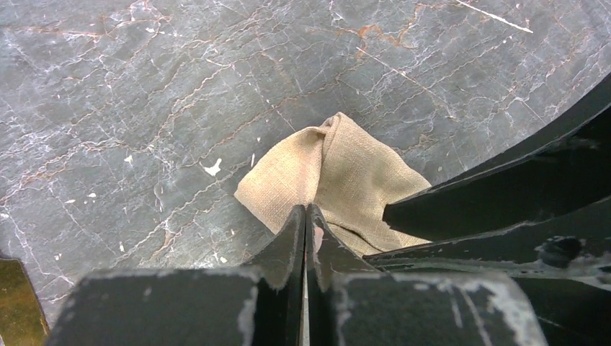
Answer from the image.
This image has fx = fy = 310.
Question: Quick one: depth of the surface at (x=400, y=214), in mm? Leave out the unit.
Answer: 149

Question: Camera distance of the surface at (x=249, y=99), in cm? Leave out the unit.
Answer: 18.9

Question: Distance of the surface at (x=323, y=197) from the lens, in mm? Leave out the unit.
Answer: 172

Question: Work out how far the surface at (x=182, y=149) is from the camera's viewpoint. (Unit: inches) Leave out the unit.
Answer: 7.0

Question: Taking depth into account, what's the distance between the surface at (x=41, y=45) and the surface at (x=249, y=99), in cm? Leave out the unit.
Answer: 11.8

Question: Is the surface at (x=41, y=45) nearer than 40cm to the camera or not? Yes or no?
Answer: Yes

